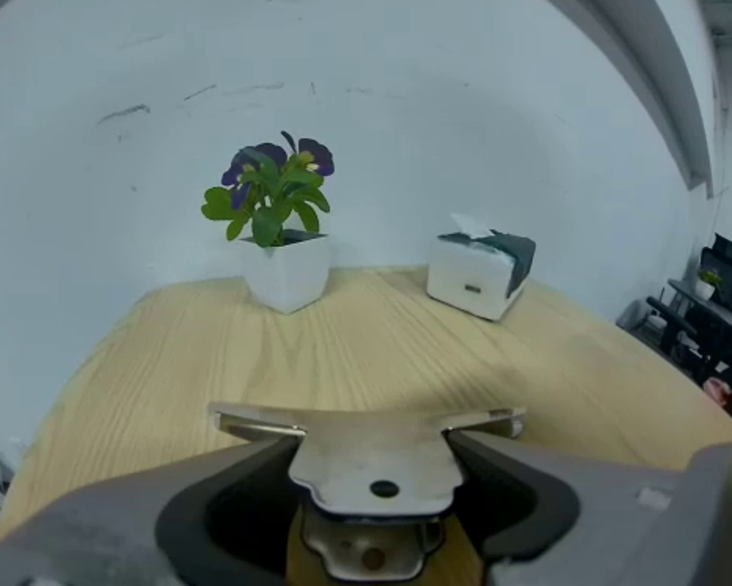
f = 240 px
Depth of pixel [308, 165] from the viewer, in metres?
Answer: 0.193 metres.
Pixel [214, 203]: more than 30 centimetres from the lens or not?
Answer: No.
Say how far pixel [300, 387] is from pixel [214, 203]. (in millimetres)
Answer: 184 millimetres.
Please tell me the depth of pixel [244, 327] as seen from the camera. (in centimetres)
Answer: 18.5 centimetres.
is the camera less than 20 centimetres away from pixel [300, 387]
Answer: Yes.
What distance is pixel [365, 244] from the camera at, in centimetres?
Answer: 33.6 centimetres.
